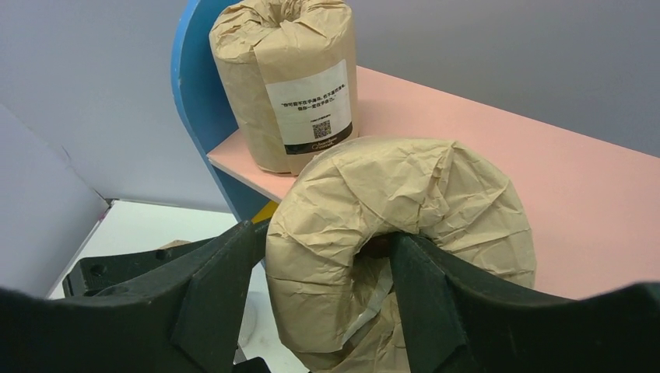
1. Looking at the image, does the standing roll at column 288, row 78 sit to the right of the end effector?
nope
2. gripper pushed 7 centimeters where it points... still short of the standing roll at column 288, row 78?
yep
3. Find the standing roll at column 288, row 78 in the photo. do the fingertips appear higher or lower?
lower
